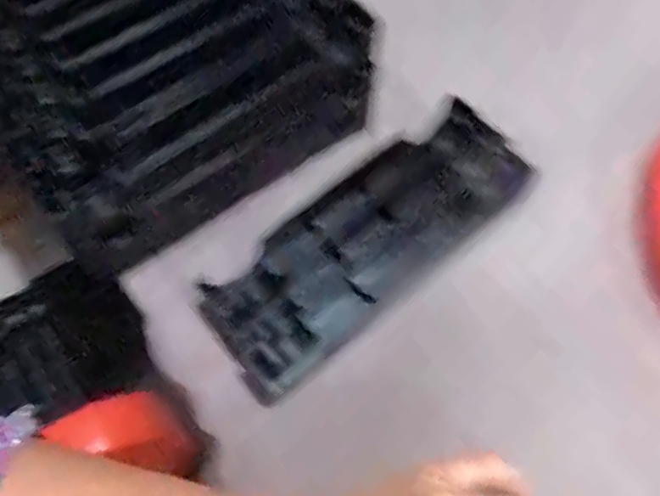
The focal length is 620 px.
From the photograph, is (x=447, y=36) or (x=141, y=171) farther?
(x=141, y=171)

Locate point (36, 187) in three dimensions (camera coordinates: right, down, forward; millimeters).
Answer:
(-463, -96, 982)

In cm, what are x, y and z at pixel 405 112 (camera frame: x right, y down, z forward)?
(4.9, -8.8, 40.4)

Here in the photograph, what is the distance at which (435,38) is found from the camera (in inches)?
17.82

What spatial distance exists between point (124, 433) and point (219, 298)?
0.10m

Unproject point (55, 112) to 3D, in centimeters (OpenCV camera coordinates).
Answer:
(-39.5, -19.5, 89.4)

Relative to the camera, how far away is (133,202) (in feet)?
3.65

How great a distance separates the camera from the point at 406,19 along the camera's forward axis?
45.2 cm

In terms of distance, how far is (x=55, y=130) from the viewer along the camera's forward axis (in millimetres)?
923

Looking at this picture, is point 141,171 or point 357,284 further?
point 141,171

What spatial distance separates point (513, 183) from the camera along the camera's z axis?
1.197 feet

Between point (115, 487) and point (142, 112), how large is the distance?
0.78m

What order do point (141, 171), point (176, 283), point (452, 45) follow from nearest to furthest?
point (176, 283) < point (452, 45) < point (141, 171)

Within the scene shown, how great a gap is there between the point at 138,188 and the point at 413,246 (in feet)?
2.74

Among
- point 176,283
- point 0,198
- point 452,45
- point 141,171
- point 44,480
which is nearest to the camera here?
point 44,480

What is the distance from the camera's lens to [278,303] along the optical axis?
1.122ft

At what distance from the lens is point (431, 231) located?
0.36 m

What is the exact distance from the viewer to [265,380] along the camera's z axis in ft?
1.07

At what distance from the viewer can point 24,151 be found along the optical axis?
917 mm

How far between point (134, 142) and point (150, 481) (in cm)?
81.6

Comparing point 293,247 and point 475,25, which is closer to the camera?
point 293,247

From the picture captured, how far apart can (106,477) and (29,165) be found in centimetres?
79.9

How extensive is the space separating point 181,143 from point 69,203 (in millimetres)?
214
